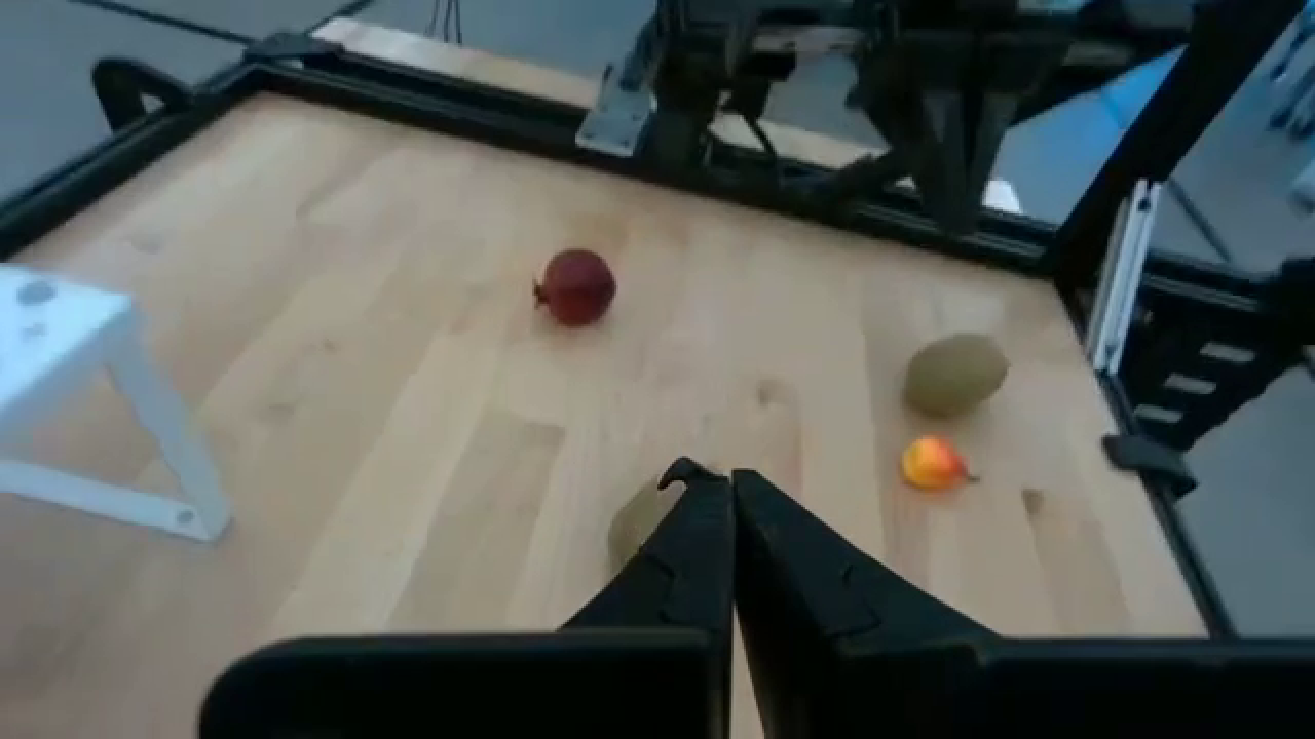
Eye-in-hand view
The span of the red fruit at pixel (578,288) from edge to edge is 4.6 centimetres.
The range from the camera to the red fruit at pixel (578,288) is 42.2 centimetres.
